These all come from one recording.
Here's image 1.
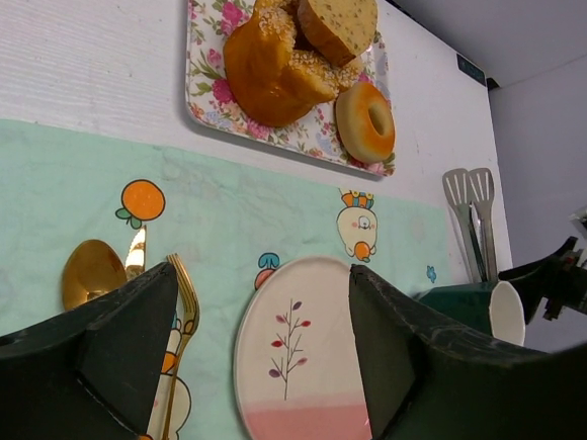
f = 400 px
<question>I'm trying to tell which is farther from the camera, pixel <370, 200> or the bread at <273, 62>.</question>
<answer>Pixel <370, 200></answer>
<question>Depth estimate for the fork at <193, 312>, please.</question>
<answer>31.6 cm</answer>
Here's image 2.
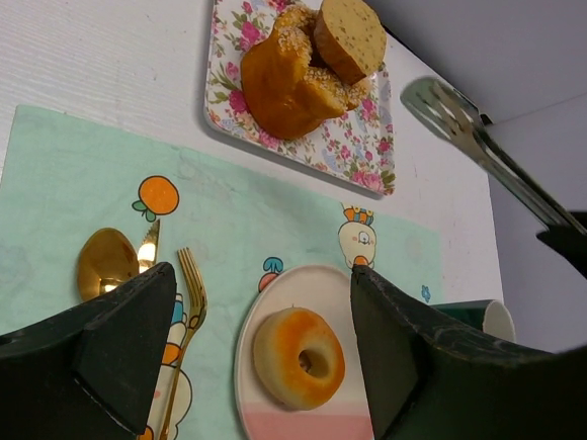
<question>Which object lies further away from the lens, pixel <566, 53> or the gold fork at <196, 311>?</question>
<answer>Pixel <566, 53></answer>
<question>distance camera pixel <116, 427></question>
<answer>9.3 cm</answer>
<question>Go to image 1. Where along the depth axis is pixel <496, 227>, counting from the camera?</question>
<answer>72.9 cm</answer>
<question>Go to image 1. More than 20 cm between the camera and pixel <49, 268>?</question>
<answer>Yes</answer>
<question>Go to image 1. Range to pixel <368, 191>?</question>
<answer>50.5 cm</answer>
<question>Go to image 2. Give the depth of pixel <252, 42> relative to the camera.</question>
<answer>43.7 cm</answer>
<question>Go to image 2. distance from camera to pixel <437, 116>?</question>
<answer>29.4 cm</answer>
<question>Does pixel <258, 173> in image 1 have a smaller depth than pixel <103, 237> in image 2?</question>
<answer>No</answer>
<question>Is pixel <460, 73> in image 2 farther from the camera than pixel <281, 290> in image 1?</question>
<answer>Yes</answer>
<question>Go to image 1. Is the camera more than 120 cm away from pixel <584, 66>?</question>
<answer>No</answer>
